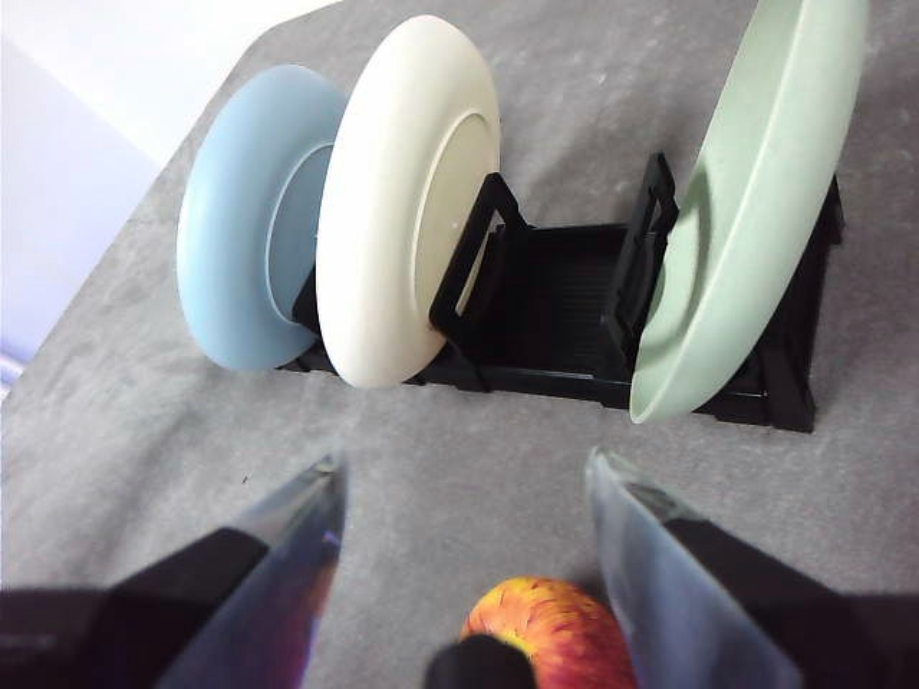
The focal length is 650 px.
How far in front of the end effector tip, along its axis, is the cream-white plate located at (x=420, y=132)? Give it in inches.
Estimated 7.1 in.

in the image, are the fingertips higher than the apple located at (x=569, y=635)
Yes.

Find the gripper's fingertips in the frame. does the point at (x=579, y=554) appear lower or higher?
In the frame, the point at (x=579, y=554) appears lower than the gripper's fingertips.

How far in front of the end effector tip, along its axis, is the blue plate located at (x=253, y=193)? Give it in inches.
Estimated 9.9 in.

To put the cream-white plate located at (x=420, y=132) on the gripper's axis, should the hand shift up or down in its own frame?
For pointing at the cream-white plate located at (x=420, y=132), the required vertical shift in the end effector's frame is up.

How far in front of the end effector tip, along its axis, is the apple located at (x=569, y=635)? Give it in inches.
Estimated 2.7 in.

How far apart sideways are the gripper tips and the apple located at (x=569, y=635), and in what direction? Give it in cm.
It comes to 3.7 cm to the right.

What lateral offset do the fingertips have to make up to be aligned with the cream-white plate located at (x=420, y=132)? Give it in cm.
Roughly 2.2 cm to the left for the cream-white plate located at (x=420, y=132).

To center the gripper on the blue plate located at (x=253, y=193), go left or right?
I'm going with left.

